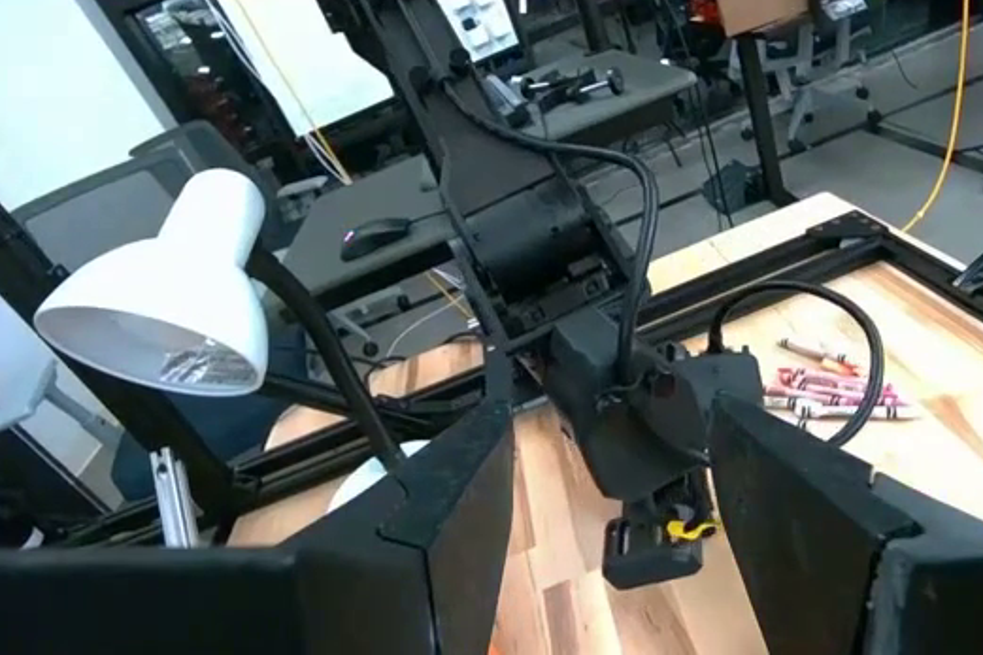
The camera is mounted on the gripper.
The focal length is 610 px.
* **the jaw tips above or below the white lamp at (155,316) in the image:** Below
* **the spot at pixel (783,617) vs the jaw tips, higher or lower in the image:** Lower
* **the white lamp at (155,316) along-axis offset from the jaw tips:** 22 cm
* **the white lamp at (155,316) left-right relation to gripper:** Left
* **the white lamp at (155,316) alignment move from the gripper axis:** Left by 24 cm, down by 6 cm
